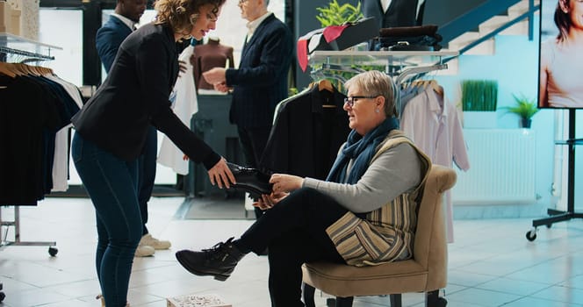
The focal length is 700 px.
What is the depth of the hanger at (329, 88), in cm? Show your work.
Endpoints: (325, 79), (332, 107)
Actual span ≈ 14.6 cm
Span in the image = sqrt((332 - 325)^2 + (107 - 79)^2) = 29 px
Distance from the camera = focal length * actual span / span in the image = 700 * 14.6 / 29 = 352.4 cm
